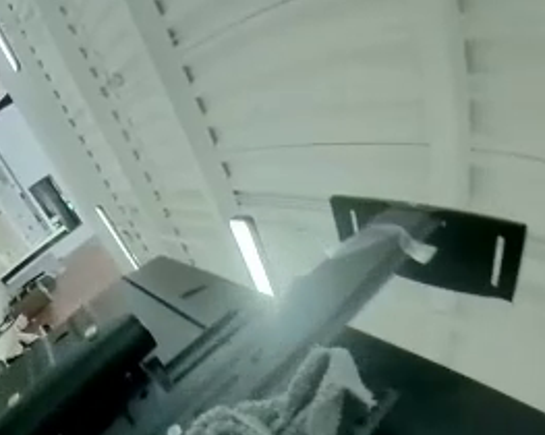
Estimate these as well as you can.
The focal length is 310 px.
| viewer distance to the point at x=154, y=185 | 12 ft |
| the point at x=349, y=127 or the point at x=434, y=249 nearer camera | the point at x=434, y=249 |
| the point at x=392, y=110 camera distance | 5 ft |
